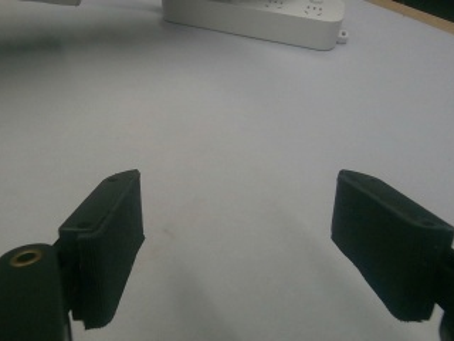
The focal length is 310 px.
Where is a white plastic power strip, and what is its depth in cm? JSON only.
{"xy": [301, 23], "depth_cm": 31.3}
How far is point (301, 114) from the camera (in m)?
0.25
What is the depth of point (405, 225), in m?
0.07
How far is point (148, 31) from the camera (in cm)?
33.9
